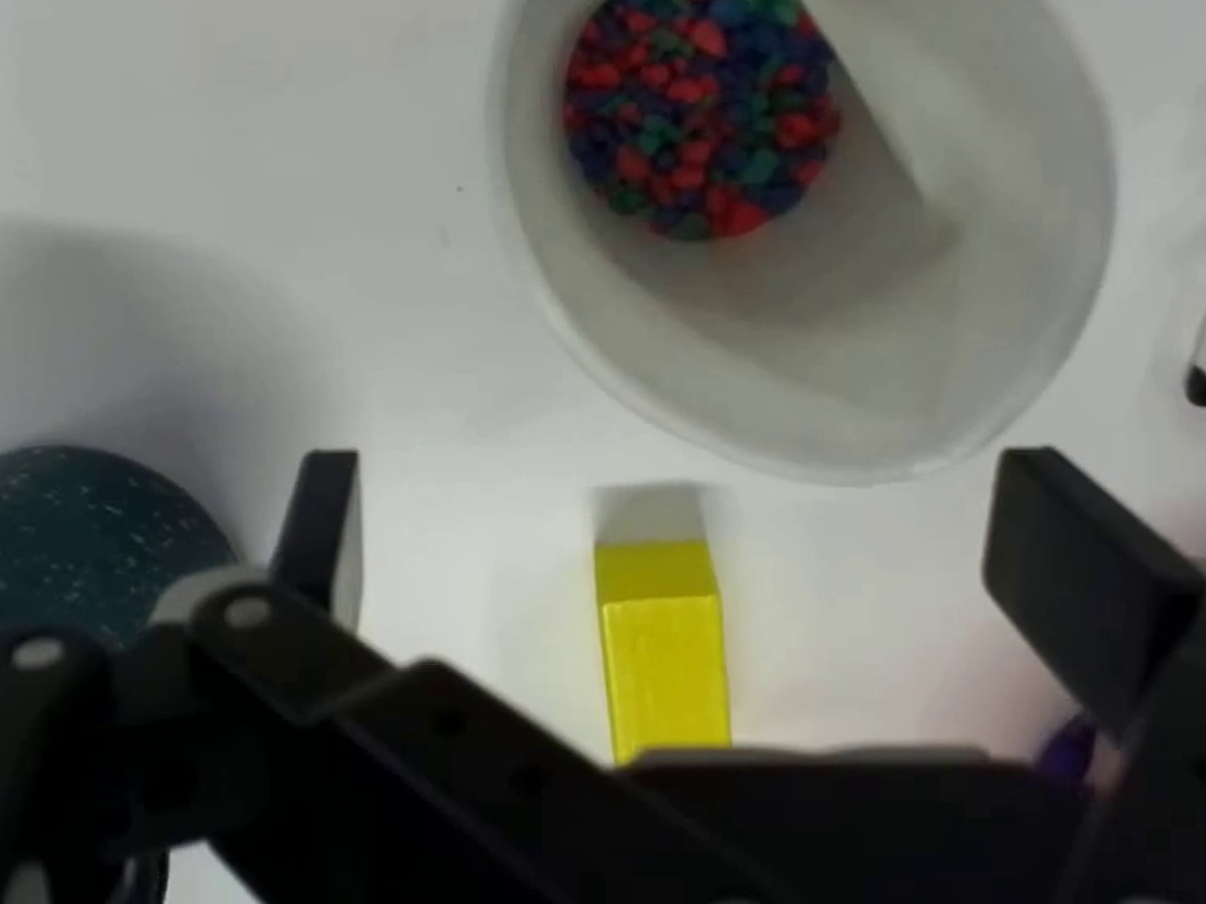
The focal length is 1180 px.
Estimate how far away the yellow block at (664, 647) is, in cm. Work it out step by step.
True span ≈ 2.8 cm
Edges: (604, 654), (722, 642)
Span in the image = sqrt((722 - 604)^2 + (654 - 642)^2) = 119 px
Depth = focal length * true span / span in the image = 1180 * 2.8 / 119 = 27.8 cm
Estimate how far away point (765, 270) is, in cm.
24.6
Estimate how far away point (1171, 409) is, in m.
0.278
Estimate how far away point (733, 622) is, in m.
0.307
